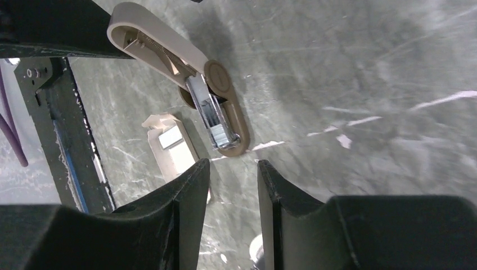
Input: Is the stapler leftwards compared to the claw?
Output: Yes
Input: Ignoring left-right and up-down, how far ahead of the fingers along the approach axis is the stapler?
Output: 42 millimetres
